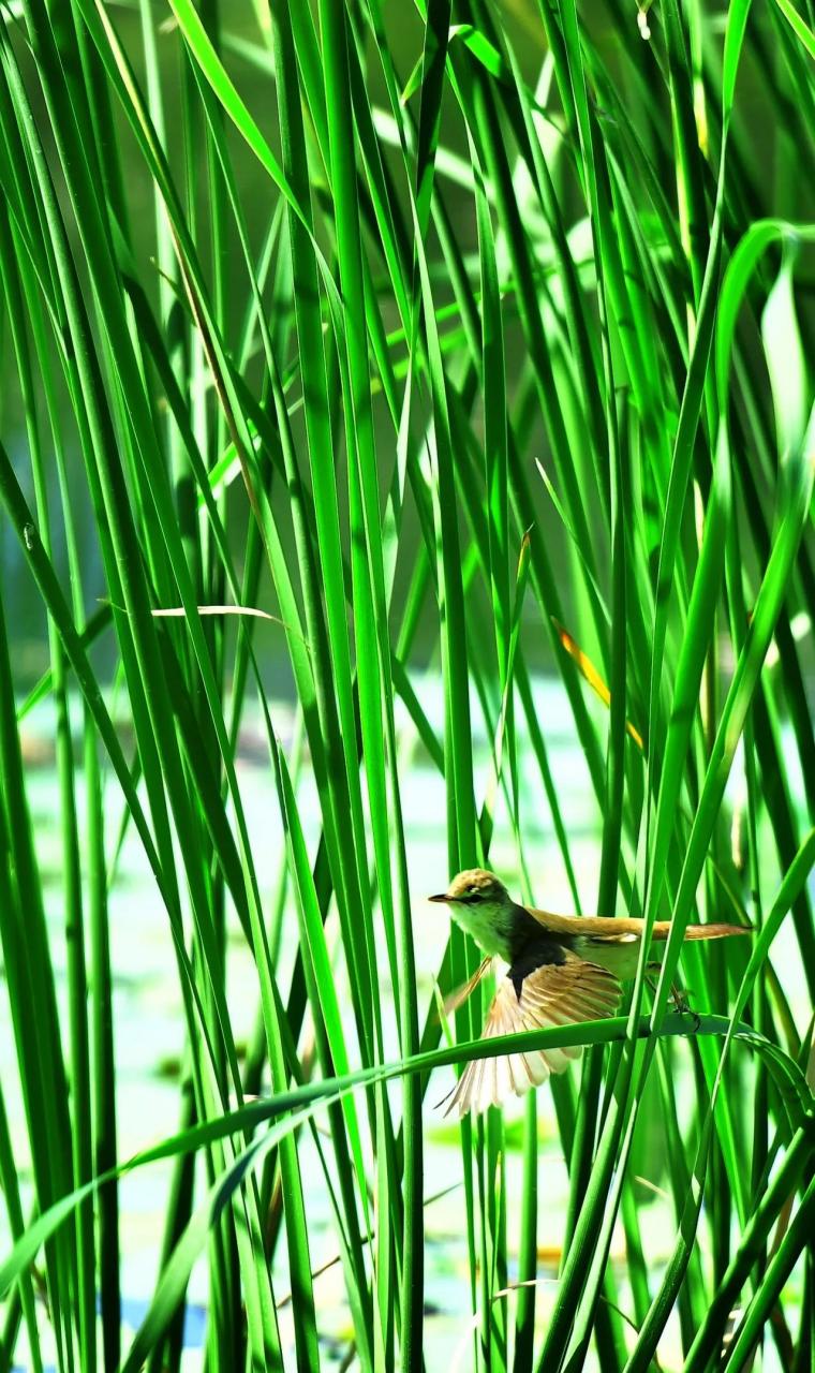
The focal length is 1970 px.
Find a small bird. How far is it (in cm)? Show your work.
Pixel: (544, 978)
Edge pixels: (445, 1112), (620, 917)
Size in the image = sqrt((620 - 445)^2 + (1112 - 917)^2) = 262 px
Physical size: about 12.0 cm
Distance from the camera = focal length * physical size / size in the image = 1970 * 12.0 / 262 = 90.2 cm
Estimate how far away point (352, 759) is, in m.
0.823
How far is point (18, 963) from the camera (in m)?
0.900
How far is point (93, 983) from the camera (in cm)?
96.7
